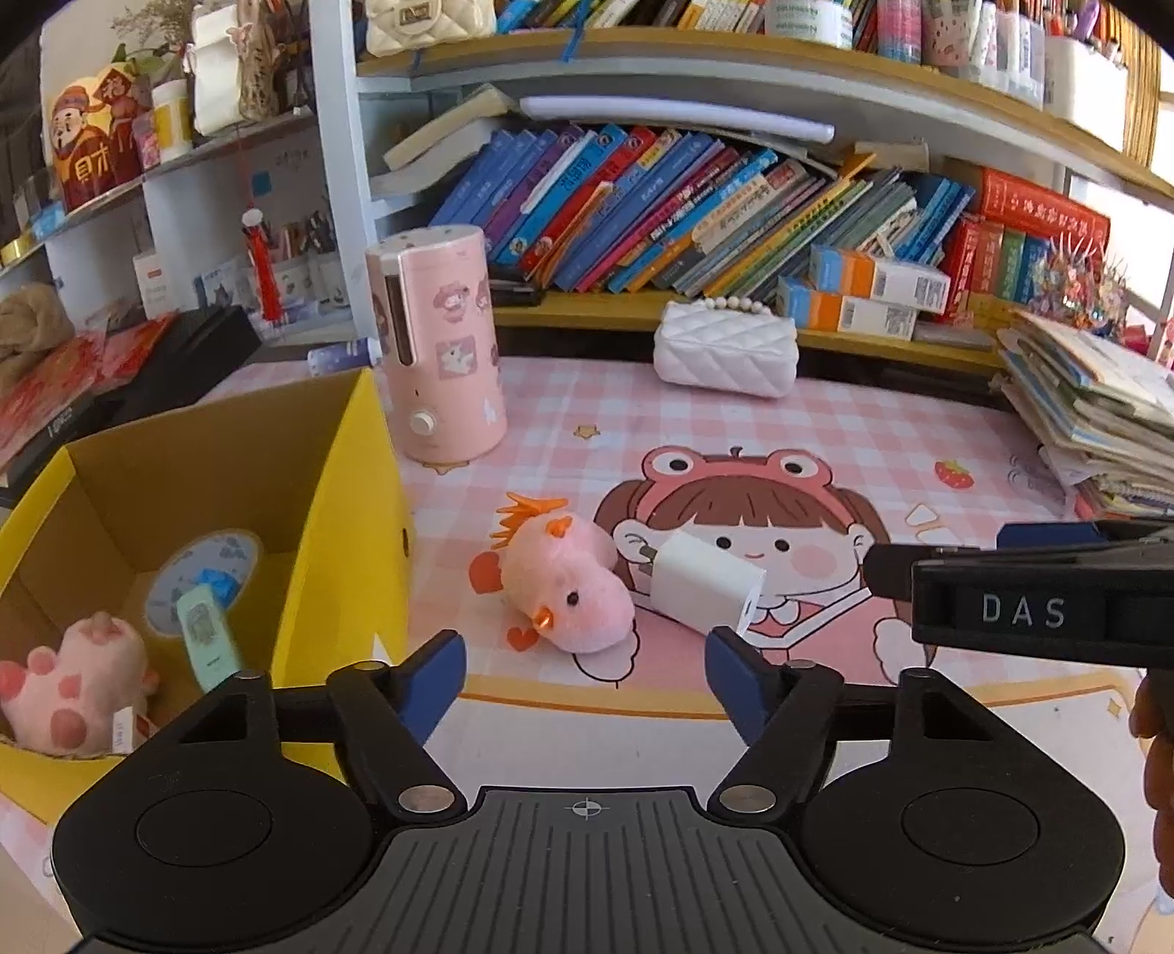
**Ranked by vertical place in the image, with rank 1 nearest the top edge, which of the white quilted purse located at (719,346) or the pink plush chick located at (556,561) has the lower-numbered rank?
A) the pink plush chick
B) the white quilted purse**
B

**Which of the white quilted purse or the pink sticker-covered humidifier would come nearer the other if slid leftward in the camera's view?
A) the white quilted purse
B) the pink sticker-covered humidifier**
A

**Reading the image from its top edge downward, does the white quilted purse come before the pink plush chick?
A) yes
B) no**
A

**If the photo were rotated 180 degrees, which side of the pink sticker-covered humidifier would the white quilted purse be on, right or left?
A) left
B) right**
A

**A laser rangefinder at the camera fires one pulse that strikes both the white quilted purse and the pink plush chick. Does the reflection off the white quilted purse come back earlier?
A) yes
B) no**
B

